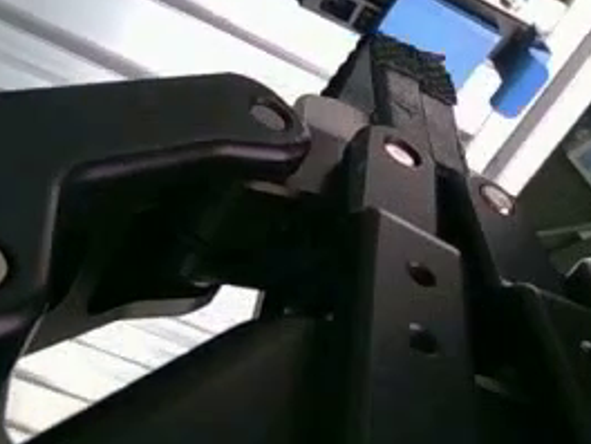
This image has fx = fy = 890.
From the lens, the spot at pixel (533, 350) is about ten centimetres away.
The estimated depth of the spot at pixel (119, 137) from the camera is ten centimetres.
Comparing the spot at pixel (446, 144) with the spot at pixel (587, 185), the object at greater depth is the spot at pixel (587, 185).
From where the picture was taken, the spot at pixel (59, 229) is about nine centimetres away.
The image puts the spot at pixel (408, 30) at a depth of twenty centimetres.
The estimated depth of the spot at pixel (383, 274) from the camera is nine centimetres.
